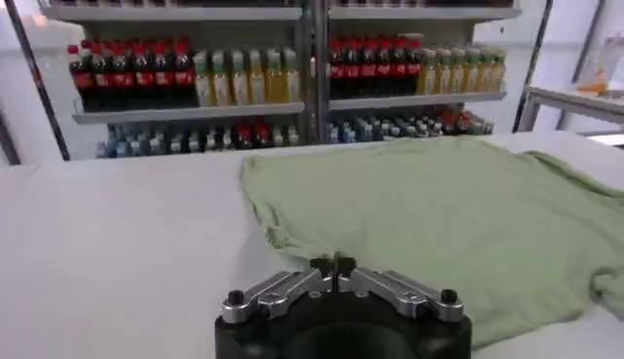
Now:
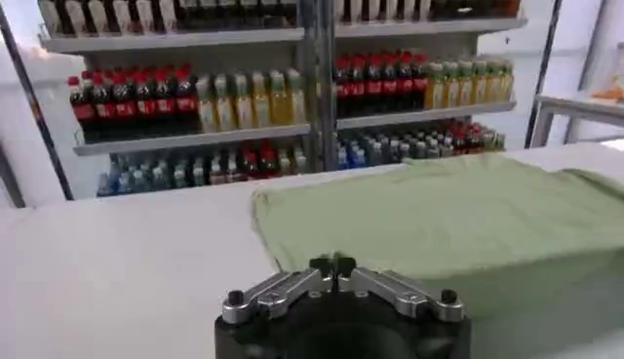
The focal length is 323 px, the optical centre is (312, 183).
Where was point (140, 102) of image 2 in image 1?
[139, 74]
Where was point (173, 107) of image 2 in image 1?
[170, 80]
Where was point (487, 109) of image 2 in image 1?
[477, 98]
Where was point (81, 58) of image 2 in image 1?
[81, 27]
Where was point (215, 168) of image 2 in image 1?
[211, 142]
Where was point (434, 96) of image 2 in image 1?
[426, 81]
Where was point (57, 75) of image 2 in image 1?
[56, 43]
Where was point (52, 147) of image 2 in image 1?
[52, 114]
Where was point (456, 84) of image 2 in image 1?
[448, 71]
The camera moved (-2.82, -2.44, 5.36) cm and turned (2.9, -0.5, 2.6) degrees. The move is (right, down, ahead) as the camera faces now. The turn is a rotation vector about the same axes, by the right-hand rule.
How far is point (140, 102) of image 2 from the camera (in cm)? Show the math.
Same point in image 1: (139, 74)
Lens distortion: small
Corrected for the turn = (139, 74) rotated by (-2.9, 0.5, -2.6) degrees = (141, 100)
Parallax in y = 100 - 102 = -2 px, too small to triangulate
Estimated depth ≈ 117.5 cm
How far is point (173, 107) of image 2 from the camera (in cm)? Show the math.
Same point in image 1: (170, 80)
Lens distortion: small
Corrected for the turn = (170, 80) rotated by (-2.9, 0.5, -2.6) degrees = (171, 104)
Parallax in y = 104 - 107 = -3 px, too small to triangulate
Estimated depth ≈ 120.8 cm
